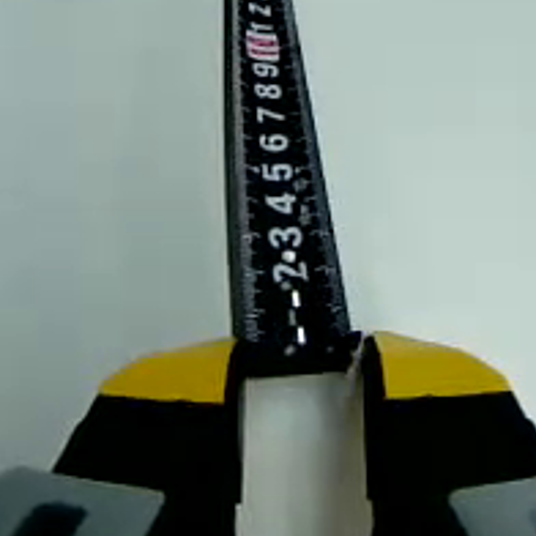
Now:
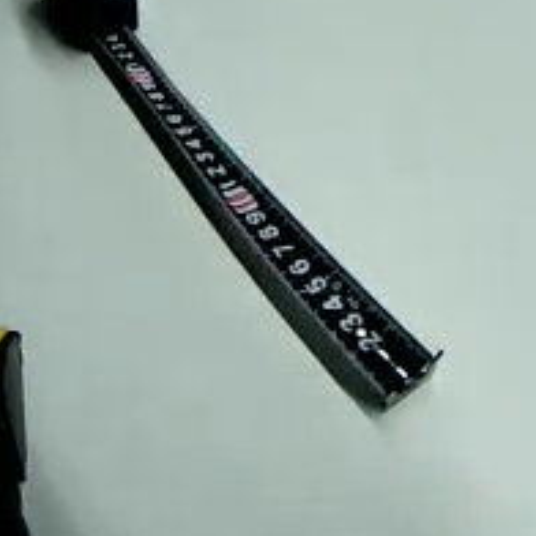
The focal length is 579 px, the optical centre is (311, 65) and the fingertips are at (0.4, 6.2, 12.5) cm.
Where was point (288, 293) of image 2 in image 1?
[236, 164]
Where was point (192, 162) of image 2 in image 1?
out of view
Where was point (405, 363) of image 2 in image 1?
[312, 325]
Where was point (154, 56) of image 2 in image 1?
out of view
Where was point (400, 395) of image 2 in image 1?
[276, 367]
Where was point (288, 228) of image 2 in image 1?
[293, 96]
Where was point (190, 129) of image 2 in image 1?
out of view
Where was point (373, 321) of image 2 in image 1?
[312, 249]
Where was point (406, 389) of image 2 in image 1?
[287, 365]
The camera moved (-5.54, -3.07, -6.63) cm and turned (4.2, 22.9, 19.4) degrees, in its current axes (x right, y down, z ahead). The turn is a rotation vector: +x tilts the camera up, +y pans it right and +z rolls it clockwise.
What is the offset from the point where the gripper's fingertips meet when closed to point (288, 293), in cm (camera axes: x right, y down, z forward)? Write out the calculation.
Same point in image 1: (236, 164)
Lens distortion: noticeable, but triangulation still works here
Corrected for the turn = (236, 164) rotated by (-4.2, -22.9, -19.4) degrees = (28, 290)
Shift in x = 28 - 288 = -260 px
Pixels from centre = 28 - 311 = -283 px
Depth = (focal length × move right - pixels from centre × move ahead) / shift = (579 × (-5.54) - (-283) × (-6.63)) / (-260) = (-3207.66 - 1876.29) / (-260) = -5083.95 / (-260) = 19.6 cm
Right of the camera ≈ -0.8 cm
Down from the camera ≈ 8.2 cm
From the fingertips = (right, down, depth) - fingertips = (-0.8, 8.2, 19.6) - (0.4, 6.2, 12.5) = (-1.2, 2.0, 7.1) cm
If I closed now, would that point be between the fingertips? no
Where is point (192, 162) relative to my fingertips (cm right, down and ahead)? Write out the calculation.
Same point in image 1: out of view, so can't triangulate
Depth ≈ 24.7 cm
Right of the camera = (x - centre x) × depth / focal length = (192 - 311) × 24.7 / 579 = -5.1 cm
Down from the camera = (y - centre y) × depth / focal length = (162 - 65) × 24.7 / 579 = 4.1 cm
From the fingertips = (right, down, depth) - fingertips = (-5.1, 4.1, 24.7) - (0.4, 6.2, 12.5) = (-5.5, -2.1, 12.2) cm
If I closed now, would that point be between the fingertips? no
